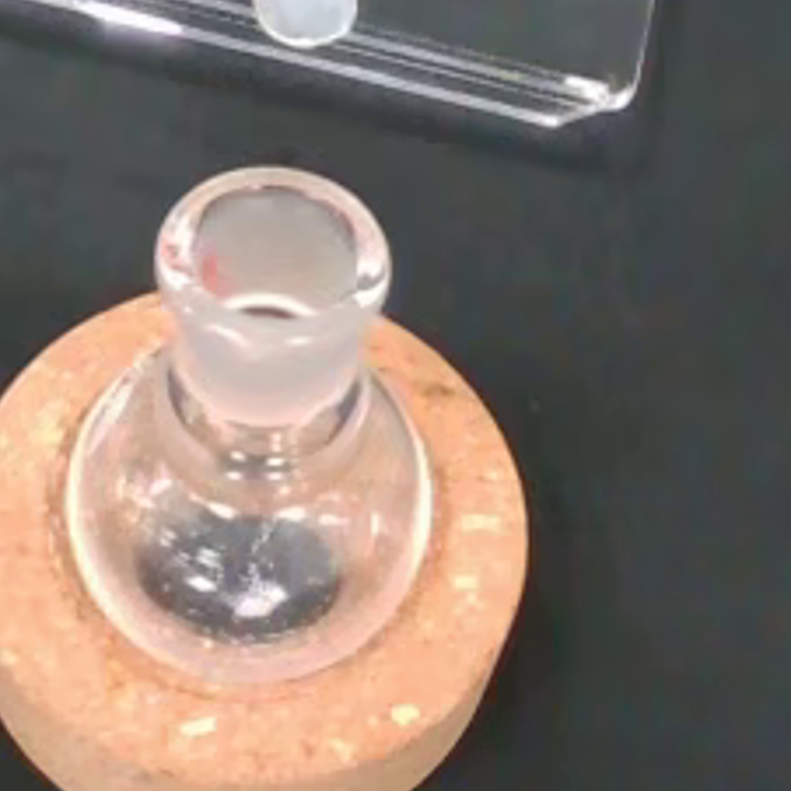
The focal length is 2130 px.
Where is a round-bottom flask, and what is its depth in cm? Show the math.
Position in the image: (250, 484)
Endpoints: (73, 462), (392, 401)
Apparent size = √((392 − 73)² + (462 − 401)²) = 325 px
Actual size ≈ 4.5 cm
Depth = focal length × actual size ÷ apparent size = 2130 × 4.5 ÷ 325 = 29.5 cm
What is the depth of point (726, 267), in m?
0.367
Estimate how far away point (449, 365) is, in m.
0.315
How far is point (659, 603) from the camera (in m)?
0.333
